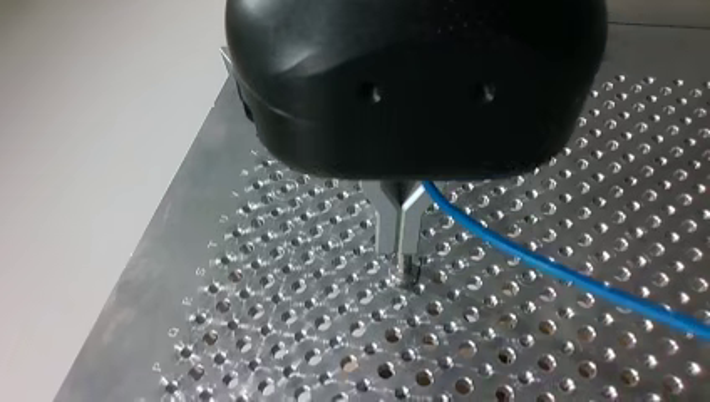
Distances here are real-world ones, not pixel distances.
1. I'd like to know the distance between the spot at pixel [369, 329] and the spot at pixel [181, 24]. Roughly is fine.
About 39 cm.
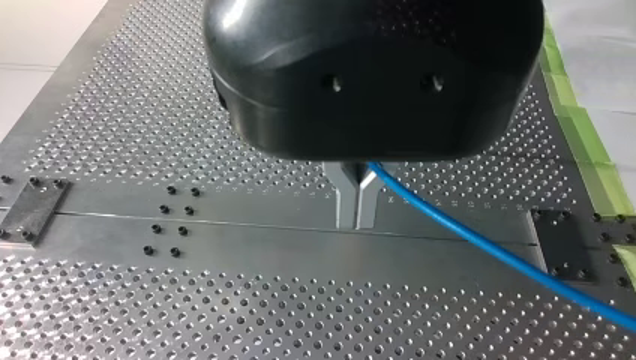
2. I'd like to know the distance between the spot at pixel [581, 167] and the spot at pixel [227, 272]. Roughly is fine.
About 49 cm.
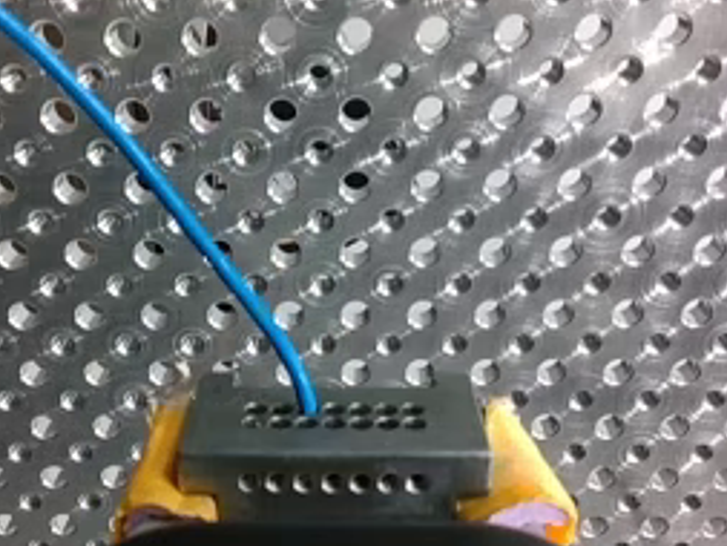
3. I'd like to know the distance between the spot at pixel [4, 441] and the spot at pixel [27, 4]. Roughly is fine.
About 14 cm.
